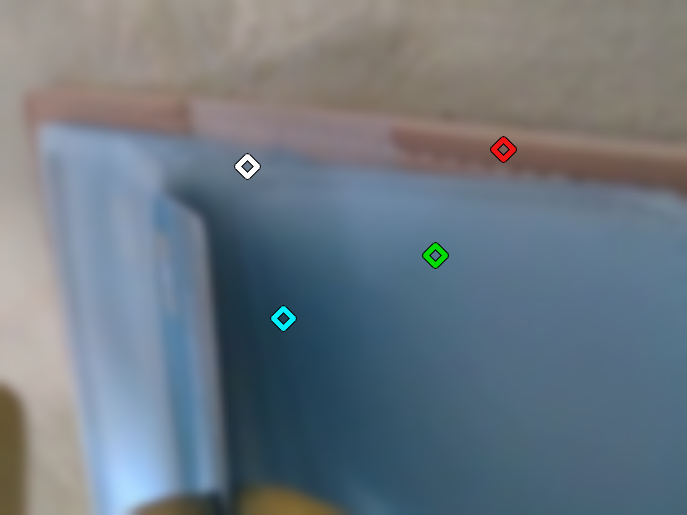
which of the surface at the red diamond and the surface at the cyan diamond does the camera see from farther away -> surface at the cyan diamond
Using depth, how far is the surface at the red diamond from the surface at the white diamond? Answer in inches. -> 1.4
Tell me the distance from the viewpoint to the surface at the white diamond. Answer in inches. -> 4.2
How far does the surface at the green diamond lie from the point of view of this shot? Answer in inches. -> 3.4
